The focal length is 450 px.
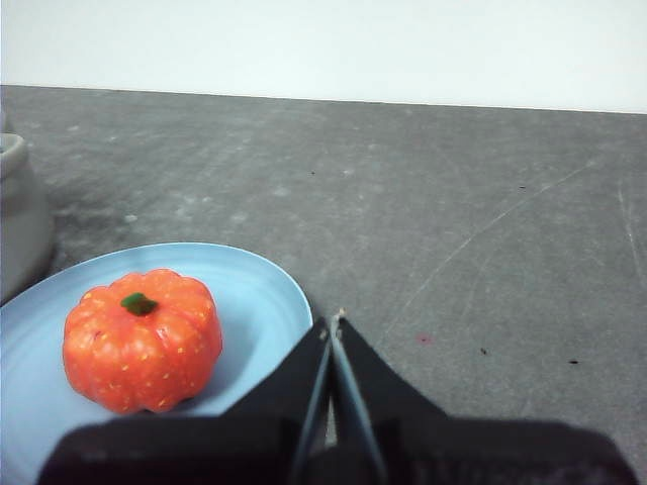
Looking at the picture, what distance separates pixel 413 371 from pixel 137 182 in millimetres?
368

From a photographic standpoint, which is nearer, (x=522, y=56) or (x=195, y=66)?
(x=522, y=56)

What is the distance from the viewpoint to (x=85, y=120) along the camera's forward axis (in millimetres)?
669

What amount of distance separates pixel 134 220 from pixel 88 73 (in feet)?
1.782

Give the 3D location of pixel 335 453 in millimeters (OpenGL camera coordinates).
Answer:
(1, -45, -97)

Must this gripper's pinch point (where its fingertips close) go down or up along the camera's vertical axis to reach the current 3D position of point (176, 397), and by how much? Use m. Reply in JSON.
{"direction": "down", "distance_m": 0.054}

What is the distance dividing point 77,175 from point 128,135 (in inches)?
5.02

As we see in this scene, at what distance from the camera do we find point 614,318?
30.6 centimetres

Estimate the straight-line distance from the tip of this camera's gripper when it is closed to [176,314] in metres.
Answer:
0.130

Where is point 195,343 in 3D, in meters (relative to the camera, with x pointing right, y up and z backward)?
(-0.069, -0.052, -0.232)

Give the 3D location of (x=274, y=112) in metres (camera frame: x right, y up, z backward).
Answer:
(-0.088, 0.197, -0.699)

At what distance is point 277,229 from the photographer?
41.0cm

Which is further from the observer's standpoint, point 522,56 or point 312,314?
point 522,56

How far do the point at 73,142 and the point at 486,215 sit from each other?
519 millimetres

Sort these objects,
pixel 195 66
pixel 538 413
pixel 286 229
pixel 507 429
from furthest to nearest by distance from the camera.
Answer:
1. pixel 195 66
2. pixel 286 229
3. pixel 538 413
4. pixel 507 429

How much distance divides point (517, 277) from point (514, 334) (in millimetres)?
64

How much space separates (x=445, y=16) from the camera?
65.9 cm

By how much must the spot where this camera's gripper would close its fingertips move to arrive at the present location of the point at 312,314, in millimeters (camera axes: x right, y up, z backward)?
(-13, -25, -183)

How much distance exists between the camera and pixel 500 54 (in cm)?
66.8

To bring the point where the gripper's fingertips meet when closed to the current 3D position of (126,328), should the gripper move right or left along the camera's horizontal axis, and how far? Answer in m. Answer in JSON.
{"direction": "left", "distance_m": 0.101}

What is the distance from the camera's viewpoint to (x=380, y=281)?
13.60 inches

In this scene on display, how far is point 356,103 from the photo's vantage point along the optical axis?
73.1cm

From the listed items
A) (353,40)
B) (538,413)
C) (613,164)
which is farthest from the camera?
(353,40)

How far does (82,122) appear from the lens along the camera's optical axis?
0.665 metres

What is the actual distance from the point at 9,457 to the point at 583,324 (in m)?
0.340

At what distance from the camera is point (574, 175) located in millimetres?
492
